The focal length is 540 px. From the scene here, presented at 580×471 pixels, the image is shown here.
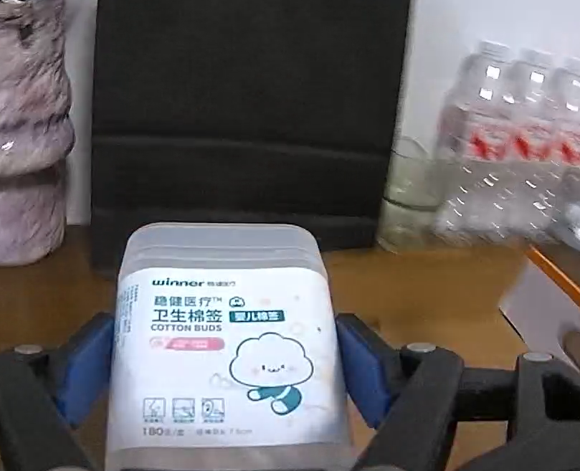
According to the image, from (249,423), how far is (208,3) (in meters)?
0.350

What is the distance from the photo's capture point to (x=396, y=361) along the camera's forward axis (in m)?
0.112

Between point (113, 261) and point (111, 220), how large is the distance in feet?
0.125

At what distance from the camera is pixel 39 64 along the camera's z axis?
0.379 meters

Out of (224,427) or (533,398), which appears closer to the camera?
(533,398)

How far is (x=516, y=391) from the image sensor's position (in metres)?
0.088

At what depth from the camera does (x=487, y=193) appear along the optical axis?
1.919 feet

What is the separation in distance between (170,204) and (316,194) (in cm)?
12.4

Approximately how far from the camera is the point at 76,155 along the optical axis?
0.481 m

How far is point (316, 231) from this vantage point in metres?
0.474

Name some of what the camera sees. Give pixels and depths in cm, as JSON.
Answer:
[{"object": "plastic cotton-bud box", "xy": [226, 343], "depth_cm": 12.3}, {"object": "vase", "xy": [8, 135], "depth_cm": 38.1}]

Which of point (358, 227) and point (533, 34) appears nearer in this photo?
point (358, 227)

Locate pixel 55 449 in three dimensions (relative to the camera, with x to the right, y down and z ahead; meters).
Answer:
(-0.032, 0.031, 0.065)

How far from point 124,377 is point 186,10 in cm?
33.6

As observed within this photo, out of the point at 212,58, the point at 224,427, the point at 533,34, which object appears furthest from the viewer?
the point at 533,34

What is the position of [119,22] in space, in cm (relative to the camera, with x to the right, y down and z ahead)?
(-12.8, -16.2, 37.0)

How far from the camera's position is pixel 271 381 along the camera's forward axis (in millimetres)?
120

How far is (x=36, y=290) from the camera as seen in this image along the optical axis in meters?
0.419
